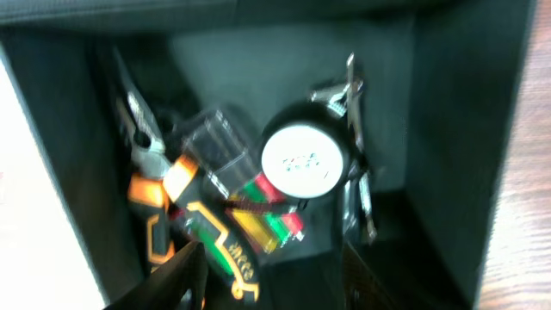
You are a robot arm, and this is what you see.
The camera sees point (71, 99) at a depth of 11.8 centimetres.
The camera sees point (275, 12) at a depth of 13.2 centimetres.
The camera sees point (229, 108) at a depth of 17.9 centimetres.
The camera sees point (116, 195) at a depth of 14.4 centimetres.
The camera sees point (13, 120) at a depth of 16.3 centimetres.
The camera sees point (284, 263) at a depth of 22.0 centimetres.
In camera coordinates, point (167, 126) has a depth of 16.4 centimetres.
